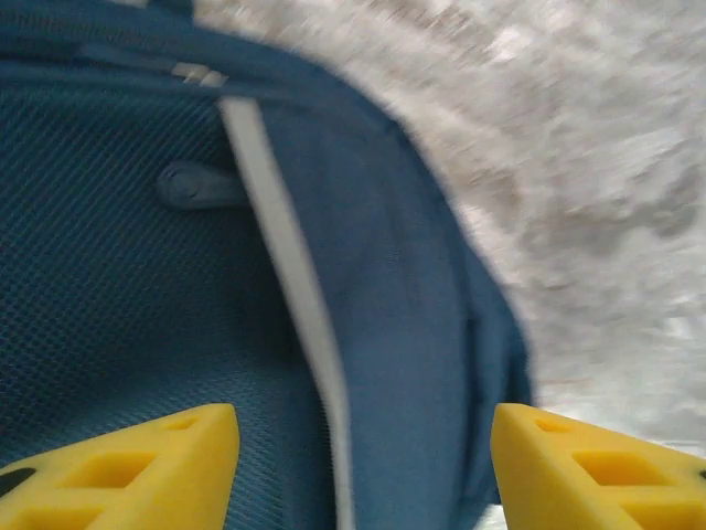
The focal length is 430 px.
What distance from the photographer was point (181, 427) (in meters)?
0.081

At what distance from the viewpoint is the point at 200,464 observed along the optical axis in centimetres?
7.5

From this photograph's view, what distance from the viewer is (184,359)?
0.410ft

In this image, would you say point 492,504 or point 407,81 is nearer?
point 492,504

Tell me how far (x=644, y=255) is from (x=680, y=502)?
40.1cm

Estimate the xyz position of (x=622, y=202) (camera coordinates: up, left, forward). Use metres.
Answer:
(0.056, -0.244, 0.384)

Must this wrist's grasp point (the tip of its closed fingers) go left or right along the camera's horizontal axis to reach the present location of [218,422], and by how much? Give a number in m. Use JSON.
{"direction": "left", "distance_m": 0.028}

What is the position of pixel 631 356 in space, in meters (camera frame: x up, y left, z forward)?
(-0.078, -0.241, 0.367)

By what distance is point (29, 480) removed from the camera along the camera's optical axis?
62mm

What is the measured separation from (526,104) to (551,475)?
344 millimetres

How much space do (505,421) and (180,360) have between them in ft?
0.292

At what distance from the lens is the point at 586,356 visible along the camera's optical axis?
0.346 meters

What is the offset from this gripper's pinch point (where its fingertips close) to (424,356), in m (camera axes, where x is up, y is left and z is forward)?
(-0.003, -0.028, 0.084)

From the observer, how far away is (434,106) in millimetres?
311

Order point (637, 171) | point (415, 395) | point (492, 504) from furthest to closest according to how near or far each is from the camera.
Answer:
1. point (637, 171)
2. point (492, 504)
3. point (415, 395)

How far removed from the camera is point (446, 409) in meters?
0.187

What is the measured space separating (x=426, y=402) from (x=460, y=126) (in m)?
0.218

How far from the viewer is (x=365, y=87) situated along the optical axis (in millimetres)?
288

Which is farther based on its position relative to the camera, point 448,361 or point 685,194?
point 685,194

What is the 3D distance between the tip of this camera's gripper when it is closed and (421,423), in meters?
0.090

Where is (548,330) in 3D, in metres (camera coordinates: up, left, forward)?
(-0.051, -0.153, 0.332)

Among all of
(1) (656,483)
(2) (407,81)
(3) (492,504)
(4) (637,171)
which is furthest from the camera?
(4) (637,171)

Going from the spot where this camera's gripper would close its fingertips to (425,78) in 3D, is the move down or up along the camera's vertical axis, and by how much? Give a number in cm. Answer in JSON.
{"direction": "up", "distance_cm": 16.8}

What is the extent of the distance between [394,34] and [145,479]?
0.314 metres

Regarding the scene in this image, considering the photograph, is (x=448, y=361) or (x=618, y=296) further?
(x=618, y=296)

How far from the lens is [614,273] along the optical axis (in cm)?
37.0

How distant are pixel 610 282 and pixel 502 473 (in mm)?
339
